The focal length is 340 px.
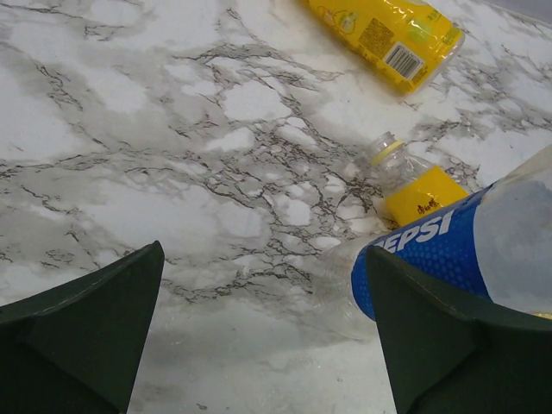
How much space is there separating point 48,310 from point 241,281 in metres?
0.150

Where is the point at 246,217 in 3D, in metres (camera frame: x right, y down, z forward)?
(-0.023, 0.005, 0.239)

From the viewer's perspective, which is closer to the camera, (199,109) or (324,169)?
(199,109)

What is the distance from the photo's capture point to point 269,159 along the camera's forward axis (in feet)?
0.863

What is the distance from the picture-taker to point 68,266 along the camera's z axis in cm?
19.0

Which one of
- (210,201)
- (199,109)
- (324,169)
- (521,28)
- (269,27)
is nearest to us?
(210,201)

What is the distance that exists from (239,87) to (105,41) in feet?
0.337

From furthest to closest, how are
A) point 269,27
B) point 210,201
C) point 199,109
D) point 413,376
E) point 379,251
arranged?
point 269,27, point 199,109, point 210,201, point 379,251, point 413,376

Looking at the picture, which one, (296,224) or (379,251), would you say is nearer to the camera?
(379,251)

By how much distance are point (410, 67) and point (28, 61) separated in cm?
30.7

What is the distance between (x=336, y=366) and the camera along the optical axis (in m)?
0.226

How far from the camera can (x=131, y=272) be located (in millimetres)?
117

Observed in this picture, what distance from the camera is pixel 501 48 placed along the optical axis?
0.469 meters

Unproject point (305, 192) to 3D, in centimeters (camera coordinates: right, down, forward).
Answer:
(2.1, -1.4, 26.5)

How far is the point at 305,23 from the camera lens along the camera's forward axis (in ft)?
1.098

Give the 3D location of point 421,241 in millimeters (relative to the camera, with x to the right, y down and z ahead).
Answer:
(72, 15, 170)

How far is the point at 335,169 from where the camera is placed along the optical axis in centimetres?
28.4

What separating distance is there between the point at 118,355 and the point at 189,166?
6.01 inches

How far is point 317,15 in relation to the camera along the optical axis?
0.337 metres

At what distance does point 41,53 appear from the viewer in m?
0.226

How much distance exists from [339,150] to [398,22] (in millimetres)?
128

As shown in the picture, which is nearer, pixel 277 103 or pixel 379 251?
pixel 379 251

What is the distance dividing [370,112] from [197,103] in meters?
0.165
